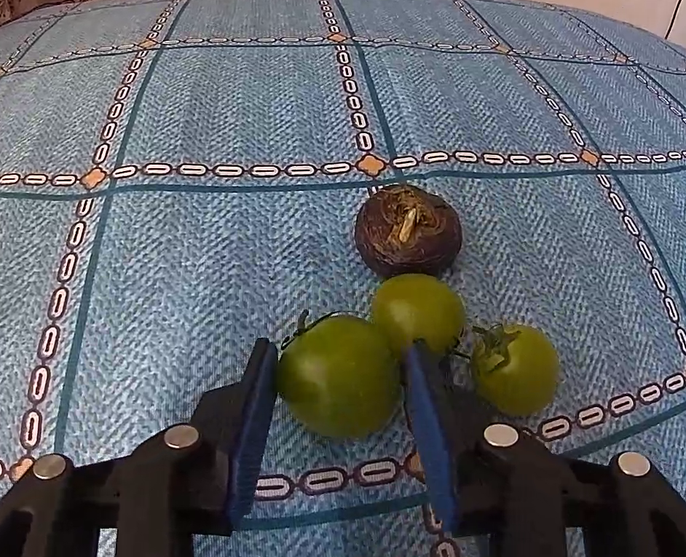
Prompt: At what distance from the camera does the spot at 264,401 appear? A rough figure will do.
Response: 102 mm

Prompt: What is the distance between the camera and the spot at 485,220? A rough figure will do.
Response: 184 mm

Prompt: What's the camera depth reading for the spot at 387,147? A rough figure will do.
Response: 203 mm

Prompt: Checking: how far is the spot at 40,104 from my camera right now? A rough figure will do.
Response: 202 mm

